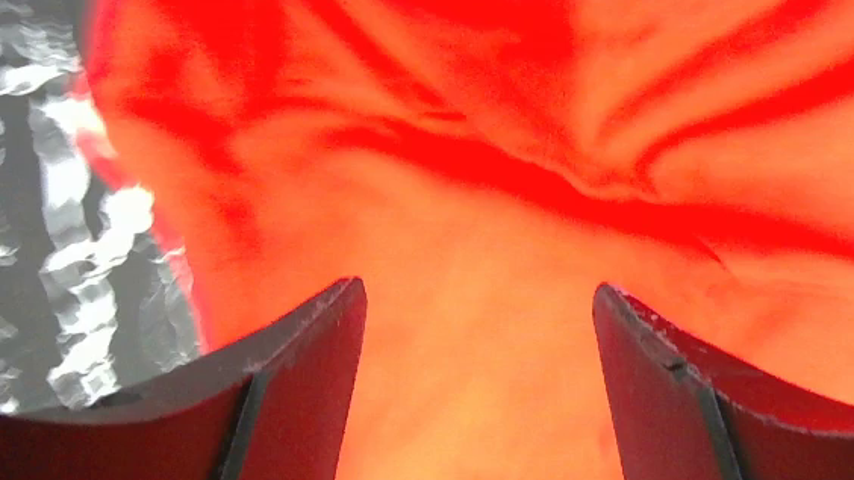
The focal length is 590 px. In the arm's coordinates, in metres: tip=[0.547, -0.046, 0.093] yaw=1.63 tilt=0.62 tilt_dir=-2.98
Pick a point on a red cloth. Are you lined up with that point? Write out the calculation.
Red cloth: pixel (489, 140)
Where the gripper would land if lowered vertically: (497, 218)
Gap right in the image ≈ -0.003 m
Gap up in the image ≈ 0.029 m
Image right, in the arm's axes = (cos(yaw), sin(yaw)) = (cos(1.63), sin(1.63)) = (-0.059, 0.998)
Image up, in the arm's axes = (-sin(yaw), cos(yaw)) = (-0.998, -0.059)
Move = gap right × image right + gap up × image up = -0.003 × (-0.059, 0.998) + 0.029 × (-0.998, -0.059) = (-0.029, -0.005) m
New position = tip + move = (0.547, -0.046) + (-0.029, -0.005) = (0.518, -0.051) m
Distance to move = √((-0.029)² + (-0.005)²) = 0.029 m
Lined up (within 0.02 m)? 0.029 ≥ 0.02, so no
